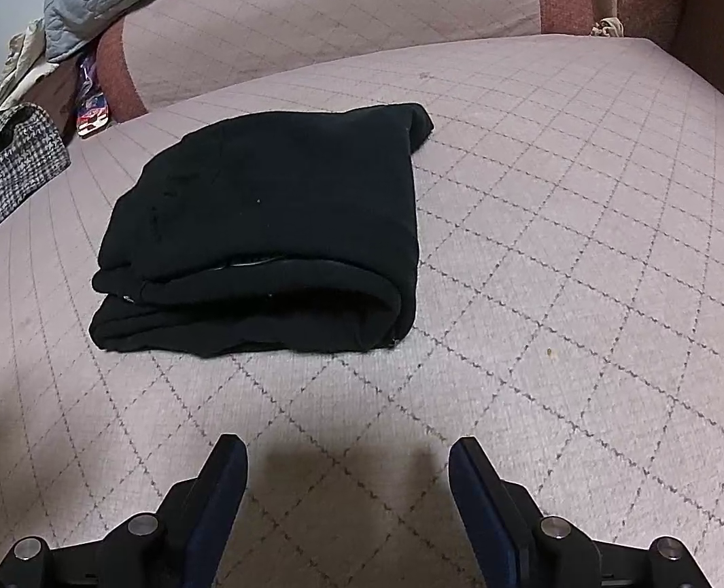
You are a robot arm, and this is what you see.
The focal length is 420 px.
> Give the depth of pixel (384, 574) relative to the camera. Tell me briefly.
Looking through the camera, pixel (384, 574) is about 4.8 inches away.
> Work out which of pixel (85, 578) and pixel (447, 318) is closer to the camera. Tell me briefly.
Checking pixel (85, 578) against pixel (447, 318), the one with less depth is pixel (85, 578).
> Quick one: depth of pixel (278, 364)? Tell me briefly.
The distance from the camera to pixel (278, 364) is 7.6 inches.
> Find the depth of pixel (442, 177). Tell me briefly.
Along the camera's viewing axis, pixel (442, 177) is 10.5 inches out.
